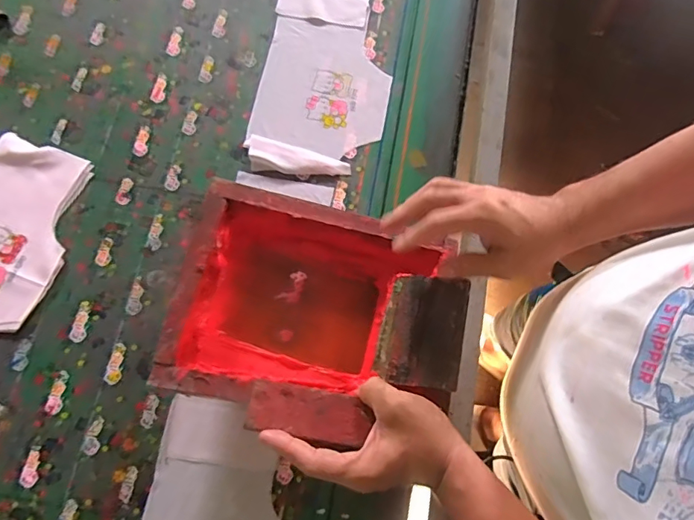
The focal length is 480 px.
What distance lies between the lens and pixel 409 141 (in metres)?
0.599

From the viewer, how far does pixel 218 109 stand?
0.647 meters

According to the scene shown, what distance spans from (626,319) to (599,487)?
0.115 metres

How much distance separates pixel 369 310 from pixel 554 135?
4.721 feet

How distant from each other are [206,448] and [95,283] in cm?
22.8

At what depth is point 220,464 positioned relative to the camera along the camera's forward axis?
513mm

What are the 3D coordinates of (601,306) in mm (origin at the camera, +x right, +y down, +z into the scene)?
(194, 35, 343)

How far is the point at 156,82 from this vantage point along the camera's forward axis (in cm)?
66.7

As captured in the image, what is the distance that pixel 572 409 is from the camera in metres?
0.331

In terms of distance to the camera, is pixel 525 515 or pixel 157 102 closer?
pixel 525 515

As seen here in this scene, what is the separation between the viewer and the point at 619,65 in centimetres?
161.2

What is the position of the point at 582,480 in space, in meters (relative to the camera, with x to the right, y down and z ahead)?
(0.160, 0.150, 0.305)

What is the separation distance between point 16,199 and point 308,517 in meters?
0.498

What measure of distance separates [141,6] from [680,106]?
1.695m

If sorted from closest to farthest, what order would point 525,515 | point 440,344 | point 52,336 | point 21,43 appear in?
point 525,515
point 440,344
point 52,336
point 21,43

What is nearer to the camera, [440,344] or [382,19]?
[440,344]

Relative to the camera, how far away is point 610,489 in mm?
286

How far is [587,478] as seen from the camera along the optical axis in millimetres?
302

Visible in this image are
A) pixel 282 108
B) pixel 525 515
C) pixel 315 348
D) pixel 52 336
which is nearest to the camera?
pixel 525 515

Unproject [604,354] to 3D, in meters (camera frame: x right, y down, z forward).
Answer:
(0.185, 0.068, 0.323)

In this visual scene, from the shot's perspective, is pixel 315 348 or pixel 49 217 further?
pixel 49 217

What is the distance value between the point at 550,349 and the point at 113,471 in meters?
0.454

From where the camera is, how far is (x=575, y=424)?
323 mm
